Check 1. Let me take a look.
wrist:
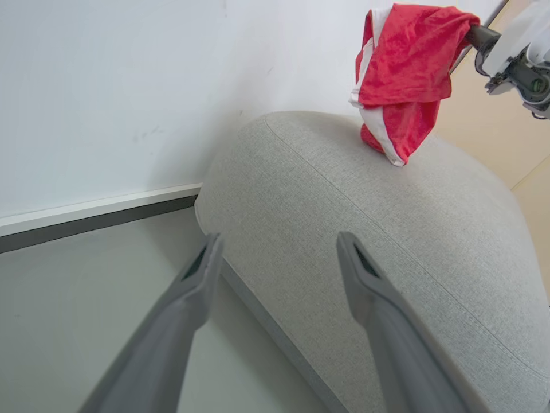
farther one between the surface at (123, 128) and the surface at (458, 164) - the surface at (458, 164)
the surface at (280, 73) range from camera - 59.1cm
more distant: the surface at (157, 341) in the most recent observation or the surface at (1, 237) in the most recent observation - the surface at (1, 237) in the most recent observation
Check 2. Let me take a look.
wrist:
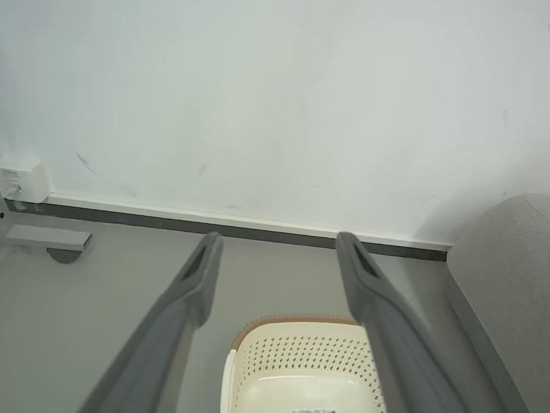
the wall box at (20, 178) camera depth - 60.5cm
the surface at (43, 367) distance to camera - 44.6cm
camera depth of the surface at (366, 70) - 53.8cm
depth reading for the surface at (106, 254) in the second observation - 65.5cm
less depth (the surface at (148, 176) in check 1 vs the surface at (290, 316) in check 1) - the surface at (290, 316) in check 1
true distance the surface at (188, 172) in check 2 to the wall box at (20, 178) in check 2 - 37.1cm
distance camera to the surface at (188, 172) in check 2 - 65.9cm
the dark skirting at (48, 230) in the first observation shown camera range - 45.1cm
